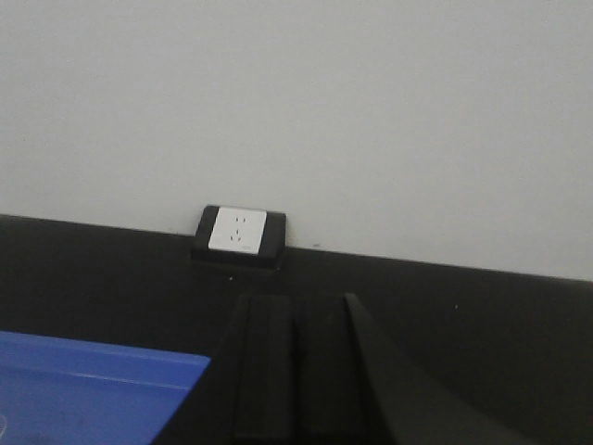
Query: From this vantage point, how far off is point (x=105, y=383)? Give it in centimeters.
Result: 51.5 cm
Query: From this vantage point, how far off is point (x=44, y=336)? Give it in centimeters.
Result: 53.9 cm
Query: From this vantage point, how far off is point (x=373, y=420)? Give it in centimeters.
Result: 7.3 cm
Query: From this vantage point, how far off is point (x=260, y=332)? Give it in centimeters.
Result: 9.6 cm
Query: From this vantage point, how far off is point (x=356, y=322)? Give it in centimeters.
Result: 10.1 cm
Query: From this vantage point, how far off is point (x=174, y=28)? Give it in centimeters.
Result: 74.1 cm
